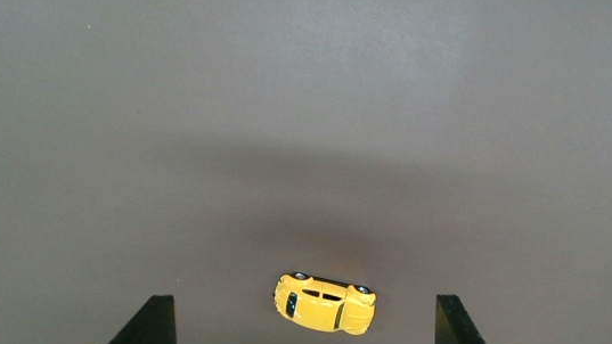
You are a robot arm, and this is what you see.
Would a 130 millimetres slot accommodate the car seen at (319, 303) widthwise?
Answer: Yes.
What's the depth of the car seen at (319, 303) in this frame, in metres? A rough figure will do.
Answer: 0.44 metres.
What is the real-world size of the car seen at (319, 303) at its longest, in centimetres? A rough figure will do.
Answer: 11 centimetres.
